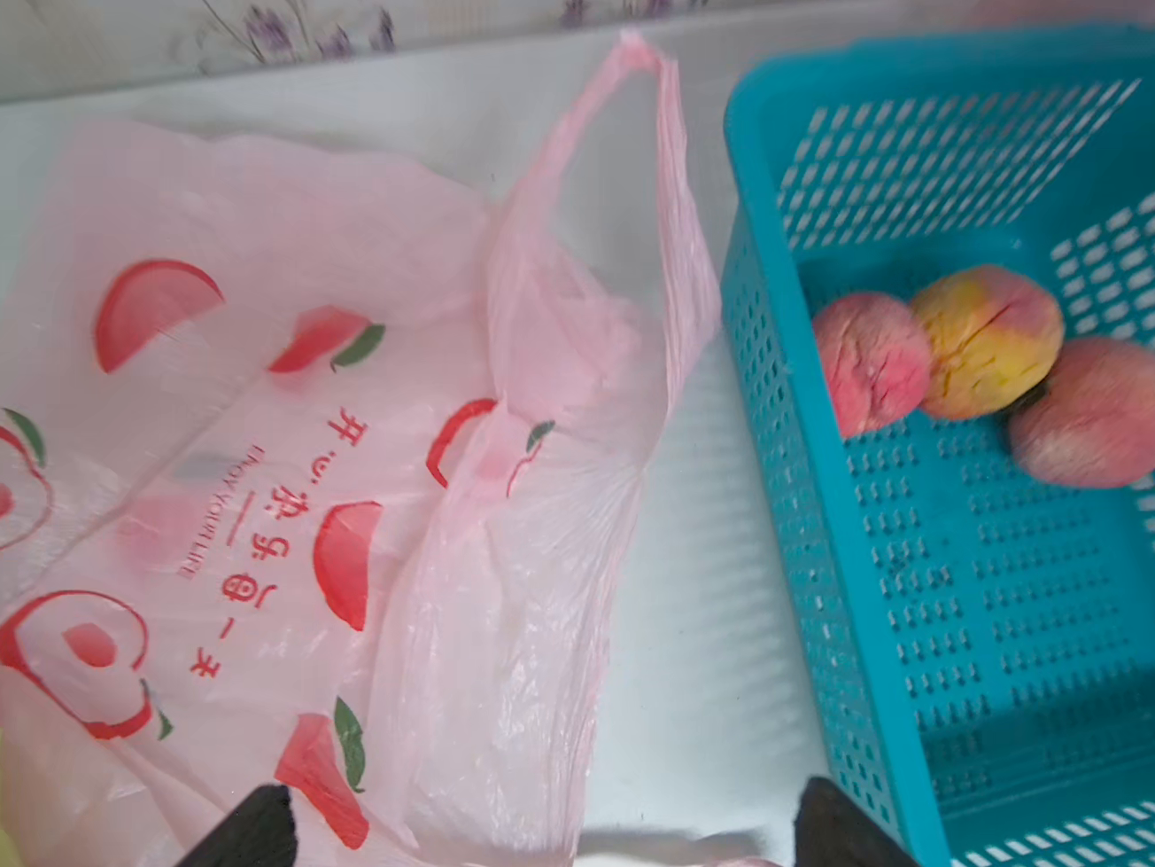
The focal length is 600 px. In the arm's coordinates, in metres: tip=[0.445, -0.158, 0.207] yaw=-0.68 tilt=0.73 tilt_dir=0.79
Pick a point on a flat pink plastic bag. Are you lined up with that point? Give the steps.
Flat pink plastic bag: pixel (258, 503)
Spot straight below the gripper: (509, 699)
Error right in the image ≈ -0.119 m
Error up in the image ≈ 0.083 m
Image right, in the arm's axes = (cos(yaw), sin(yaw)) = (cos(-0.68), sin(-0.68)) = (0.778, -0.629)
Image up, in the arm's axes = (-sin(yaw), cos(yaw)) = (0.629, 0.778)
Move = error right × image right + error up × image up = -0.119 × (0.778, -0.629) + 0.083 × (0.629, 0.778) = (-0.040, 0.139) m
Target = tip + move = (0.445, -0.158) + (-0.040, 0.139) = (0.405, -0.019) m
Distance to move = √((-0.040)² + 0.139²) = 0.145 m
Lined up (within 0.02 m)? 0.145 ≥ 0.02, so no
